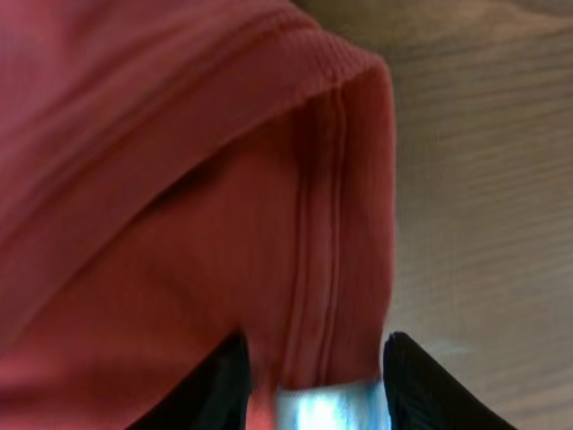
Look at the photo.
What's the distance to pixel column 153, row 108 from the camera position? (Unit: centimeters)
12.6

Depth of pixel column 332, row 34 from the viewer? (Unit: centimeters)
12.8

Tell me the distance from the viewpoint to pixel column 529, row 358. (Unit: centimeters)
16.9

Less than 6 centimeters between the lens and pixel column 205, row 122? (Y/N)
N

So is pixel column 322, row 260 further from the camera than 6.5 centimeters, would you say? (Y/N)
Y

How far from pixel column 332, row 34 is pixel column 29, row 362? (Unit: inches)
5.9

